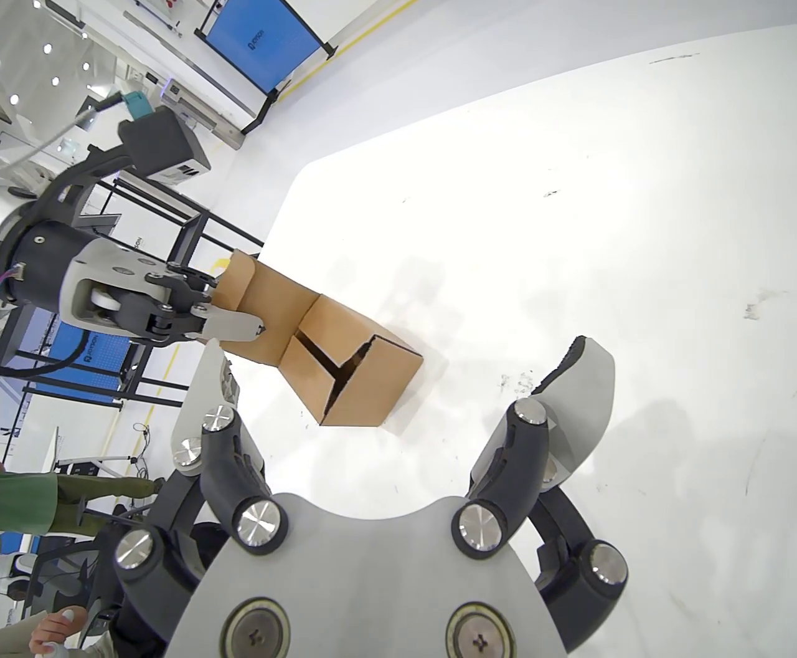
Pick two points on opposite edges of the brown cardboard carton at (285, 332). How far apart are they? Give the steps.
Actual span ≈ 18.2 cm
Endpoints: (216, 287), (395, 404)
Span in pixels = sqrt((395 - 216)^2 + (404 - 287)^2) = 214 px
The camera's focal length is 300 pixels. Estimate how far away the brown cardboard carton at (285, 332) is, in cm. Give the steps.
Distance = focal length * actual span / span in pixels = 300 * 18.2 / 214 = 25.5 cm
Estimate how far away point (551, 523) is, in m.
0.08
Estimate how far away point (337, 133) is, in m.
2.32
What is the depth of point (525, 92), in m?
0.32
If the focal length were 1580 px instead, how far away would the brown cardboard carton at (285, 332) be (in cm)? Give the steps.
Distance = focal length * actual span / span in pixels = 1580 * 18.2 / 214 = 134.4 cm
